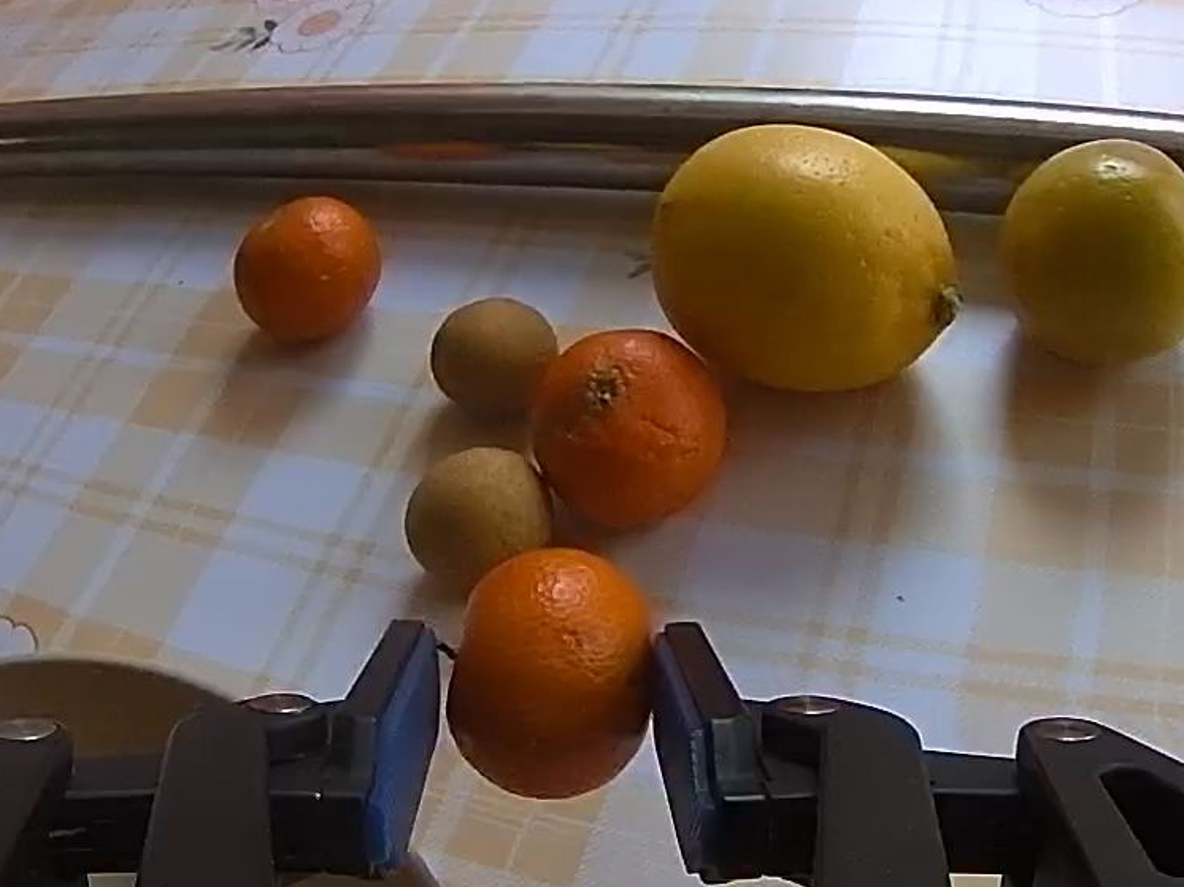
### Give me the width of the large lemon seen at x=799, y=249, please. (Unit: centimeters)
6.0 centimeters

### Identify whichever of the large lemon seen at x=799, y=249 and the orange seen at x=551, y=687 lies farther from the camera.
the large lemon

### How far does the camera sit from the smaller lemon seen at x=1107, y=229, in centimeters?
21.1 centimeters

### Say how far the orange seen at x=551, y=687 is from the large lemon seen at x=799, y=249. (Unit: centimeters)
11.7 centimeters

